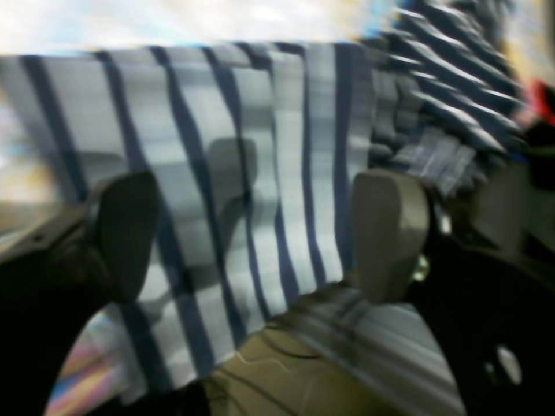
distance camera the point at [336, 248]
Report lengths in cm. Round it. 23
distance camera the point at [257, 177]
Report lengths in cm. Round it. 20
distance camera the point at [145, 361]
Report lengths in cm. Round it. 17
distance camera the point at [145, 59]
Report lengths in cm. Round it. 16
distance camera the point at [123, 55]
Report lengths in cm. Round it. 15
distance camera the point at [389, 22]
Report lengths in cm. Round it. 26
